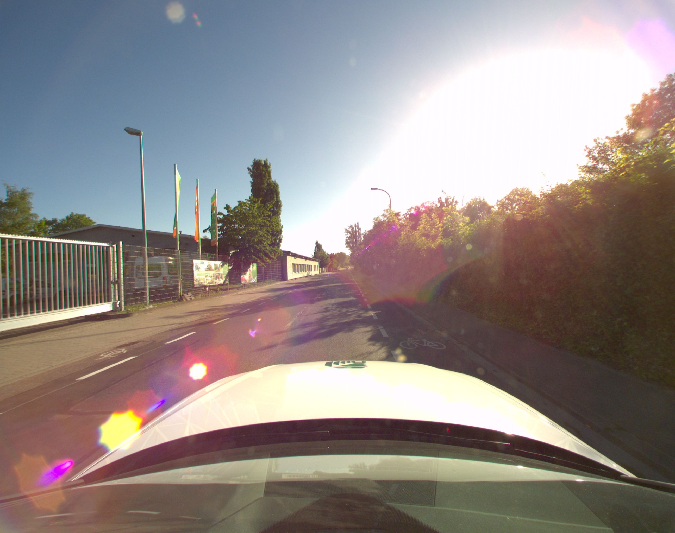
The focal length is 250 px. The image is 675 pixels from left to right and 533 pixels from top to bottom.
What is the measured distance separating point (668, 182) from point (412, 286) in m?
12.6

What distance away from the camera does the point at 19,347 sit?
553 cm

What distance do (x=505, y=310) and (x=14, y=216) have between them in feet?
223

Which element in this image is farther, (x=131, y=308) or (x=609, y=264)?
(x=131, y=308)

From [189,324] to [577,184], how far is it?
1003 cm

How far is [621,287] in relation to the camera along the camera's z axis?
3.85m

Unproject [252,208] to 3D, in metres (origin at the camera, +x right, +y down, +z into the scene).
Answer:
(-6.93, -4.31, 19.56)

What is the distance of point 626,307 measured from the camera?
3843 mm

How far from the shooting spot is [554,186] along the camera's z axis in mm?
5230

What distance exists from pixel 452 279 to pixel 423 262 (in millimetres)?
3445

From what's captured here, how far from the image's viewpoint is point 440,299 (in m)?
10.5

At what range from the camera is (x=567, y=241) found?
4.74m

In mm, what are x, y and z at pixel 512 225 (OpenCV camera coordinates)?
(4059, -929, 6032)

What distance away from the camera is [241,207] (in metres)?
18.9

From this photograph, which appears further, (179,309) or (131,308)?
(179,309)

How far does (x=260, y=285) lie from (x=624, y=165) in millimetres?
22235

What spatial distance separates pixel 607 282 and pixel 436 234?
10.7m

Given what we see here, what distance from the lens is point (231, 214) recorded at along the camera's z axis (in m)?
19.8

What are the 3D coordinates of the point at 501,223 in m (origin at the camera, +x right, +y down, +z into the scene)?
(4.14, -1.08, 6.58)

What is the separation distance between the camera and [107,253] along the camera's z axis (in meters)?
9.26

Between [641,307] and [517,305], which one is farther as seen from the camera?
[517,305]

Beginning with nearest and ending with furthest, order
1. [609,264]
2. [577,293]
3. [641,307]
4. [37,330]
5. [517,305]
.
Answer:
1. [641,307]
2. [609,264]
3. [577,293]
4. [517,305]
5. [37,330]

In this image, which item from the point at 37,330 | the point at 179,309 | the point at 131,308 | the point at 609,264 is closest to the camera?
the point at 609,264
